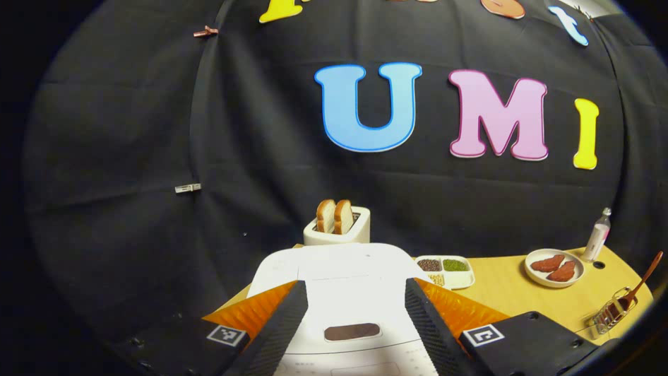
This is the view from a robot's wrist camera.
closer to viewer pixel column 340, row 32 vs pixel column 209, row 122:
pixel column 340, row 32
closer to viewer pixel column 460, row 71 vs pixel column 289, row 59:
pixel column 460, row 71
camera range to pixel column 385, row 191:
657 mm
